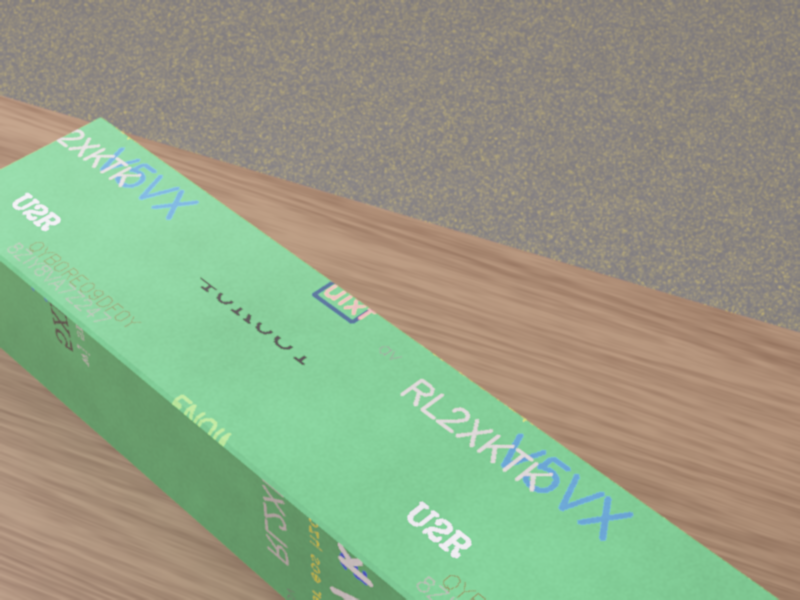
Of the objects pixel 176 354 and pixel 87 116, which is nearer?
pixel 176 354

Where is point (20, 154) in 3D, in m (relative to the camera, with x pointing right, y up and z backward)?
(-0.105, 0.040, -0.434)

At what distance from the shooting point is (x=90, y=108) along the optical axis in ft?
5.940

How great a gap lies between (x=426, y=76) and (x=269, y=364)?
5.131 feet

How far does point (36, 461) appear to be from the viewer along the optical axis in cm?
35.3

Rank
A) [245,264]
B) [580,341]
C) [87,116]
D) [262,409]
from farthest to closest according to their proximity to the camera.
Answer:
[87,116] → [580,341] → [245,264] → [262,409]

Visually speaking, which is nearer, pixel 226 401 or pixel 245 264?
pixel 226 401

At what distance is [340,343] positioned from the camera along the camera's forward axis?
330 mm

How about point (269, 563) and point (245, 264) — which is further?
point (245, 264)

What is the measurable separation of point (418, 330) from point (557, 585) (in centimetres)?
11.2

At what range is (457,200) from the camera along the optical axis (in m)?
1.696

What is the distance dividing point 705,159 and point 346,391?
1485mm

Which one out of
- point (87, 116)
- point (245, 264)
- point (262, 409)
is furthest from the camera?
point (87, 116)

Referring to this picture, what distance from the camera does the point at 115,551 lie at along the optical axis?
33.5cm

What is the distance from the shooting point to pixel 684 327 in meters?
0.387

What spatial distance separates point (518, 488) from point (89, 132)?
14.9 centimetres

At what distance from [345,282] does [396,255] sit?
1.7cm

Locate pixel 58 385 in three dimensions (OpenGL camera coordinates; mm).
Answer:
(-79, -20, -362)

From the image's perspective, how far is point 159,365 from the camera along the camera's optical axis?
1.066 feet

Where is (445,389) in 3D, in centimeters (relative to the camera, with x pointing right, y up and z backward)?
(0.9, -1.8, -32.1)

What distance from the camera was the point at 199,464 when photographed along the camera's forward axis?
32.4 centimetres

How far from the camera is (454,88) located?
6.057ft
